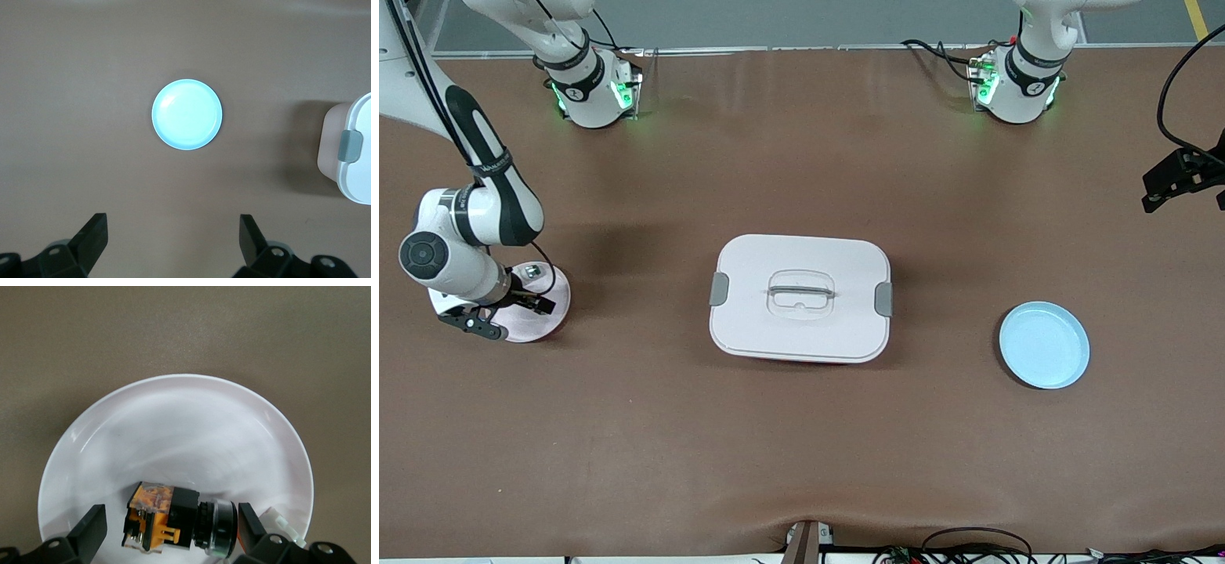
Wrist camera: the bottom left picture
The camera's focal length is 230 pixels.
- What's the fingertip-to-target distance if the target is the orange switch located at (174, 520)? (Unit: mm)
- 33 mm
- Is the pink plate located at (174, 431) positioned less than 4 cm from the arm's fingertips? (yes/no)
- No
